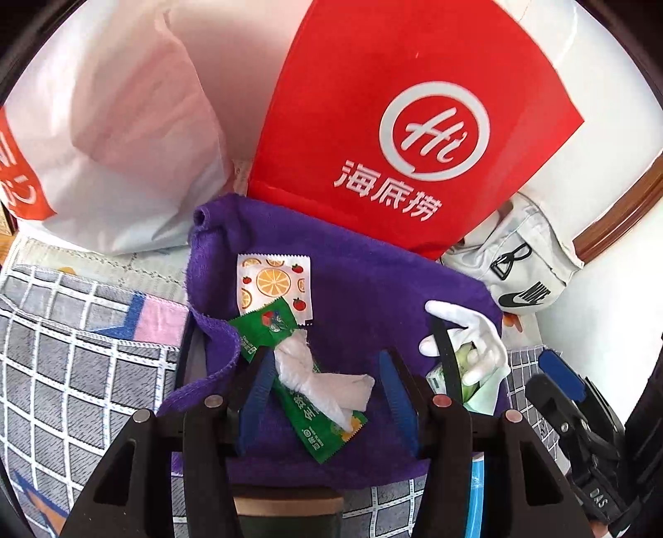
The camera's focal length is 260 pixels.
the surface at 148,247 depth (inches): 6.3
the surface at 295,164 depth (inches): 7.0
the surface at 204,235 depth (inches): 6.6
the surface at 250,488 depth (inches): 4.1
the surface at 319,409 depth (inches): 6.4
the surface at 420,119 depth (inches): 5.4
